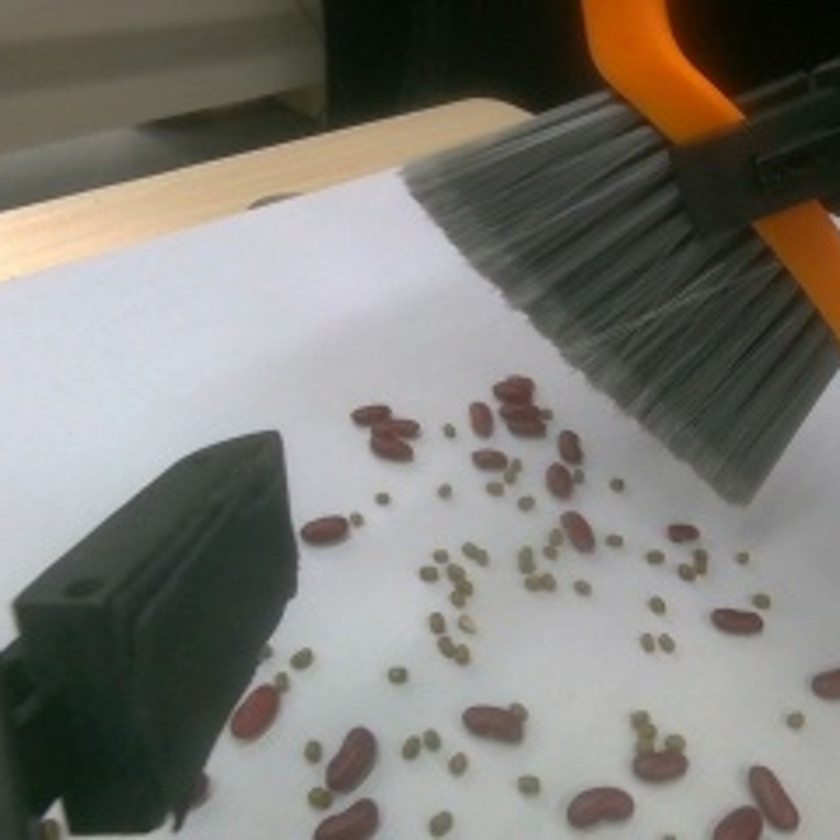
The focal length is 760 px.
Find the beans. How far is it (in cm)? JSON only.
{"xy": [523, 561], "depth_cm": 24.4}
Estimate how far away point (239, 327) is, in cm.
32.0
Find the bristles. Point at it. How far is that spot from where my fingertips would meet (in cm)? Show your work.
Where the fingertips would meet: at (593, 470), depth ≈ 11.4 cm
Bristles: at (663, 299), depth ≈ 19.9 cm
Forward = object depth - fingertip depth = 19.9 - 11.4 = 8.5 cm
Right of the fingertips ≈ 2.6 cm
Down from the fingertips ≈ -3.9 cm
Total distance = √(forward² + right² + down²) = √(8.5² + 2.6² + (-3.9)²) = 9.7 cm
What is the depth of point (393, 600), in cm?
23.0
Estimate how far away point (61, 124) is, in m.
1.318
